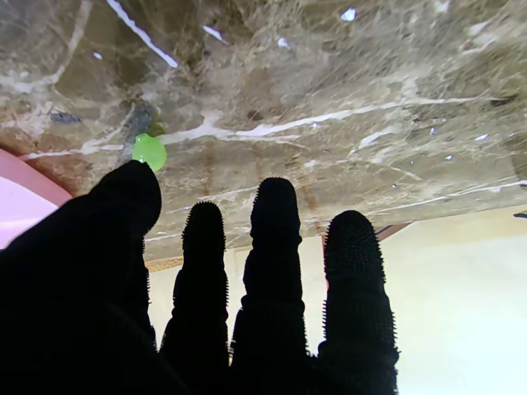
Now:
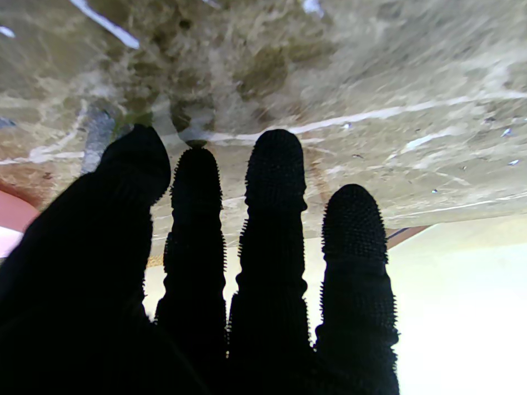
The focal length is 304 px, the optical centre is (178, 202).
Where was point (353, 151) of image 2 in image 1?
[322, 146]
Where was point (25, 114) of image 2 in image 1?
[91, 112]
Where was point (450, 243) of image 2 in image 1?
[418, 239]
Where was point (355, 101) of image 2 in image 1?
[318, 105]
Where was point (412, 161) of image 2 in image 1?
[369, 156]
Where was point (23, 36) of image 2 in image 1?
[107, 59]
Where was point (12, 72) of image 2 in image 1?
[92, 82]
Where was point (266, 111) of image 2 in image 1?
[257, 113]
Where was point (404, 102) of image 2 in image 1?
[352, 107]
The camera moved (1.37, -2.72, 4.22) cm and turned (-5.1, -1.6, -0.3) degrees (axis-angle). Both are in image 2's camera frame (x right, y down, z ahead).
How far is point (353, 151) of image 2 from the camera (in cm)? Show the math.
In image 1: (322, 146)
Lens distortion: small
Without the rotation = (322, 146) rotated by (5.1, 1.6, 0.3) degrees = (336, 117)
Disparity in y = 117 − 151 = -34 px
Pixels from centre = 117 − 202 = -85 px
Depth = (focal length × move down − pixels from centre × move ahead) / disparity = (304 × (-2.72) − (-85) × 4.22) / (-34) = (-826.88 − (-358.7)) / (-34) = -468.18 / (-34) = 13.8 cm
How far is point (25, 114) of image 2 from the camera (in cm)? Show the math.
In image 1: (91, 112)
Lens distortion: small
Without the rotation = (91, 112) rotated by (5.1, 1.6, 0.3) degrees = (98, 82)
Disparity in x = 98 − 25 = 73 px
Pixels from centre = 98 − 178 = -80 px
Depth = (focal length × move right − pixels from centre × move ahead) / disparity = (304 × 1.37 − (-80) × 4.22) / 73 = (416.48 − (-337.6)) / 73 = 754.08 / 73 = 10.3 cm
